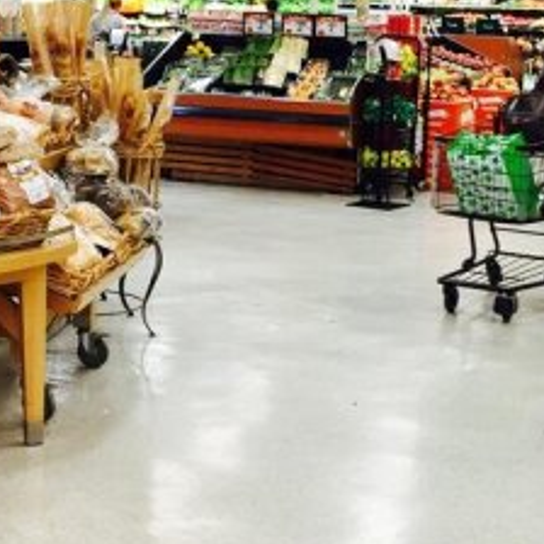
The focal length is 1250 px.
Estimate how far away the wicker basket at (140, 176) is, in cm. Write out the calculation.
Opposite edges: (159, 145), (159, 207)
Physical size ≈ 30.3 cm
Apparent size = 207 - 145 = 62 px
Depth = focal length * physical size / apparent size = 1250 * 30.3 / 62 = 610.9 cm
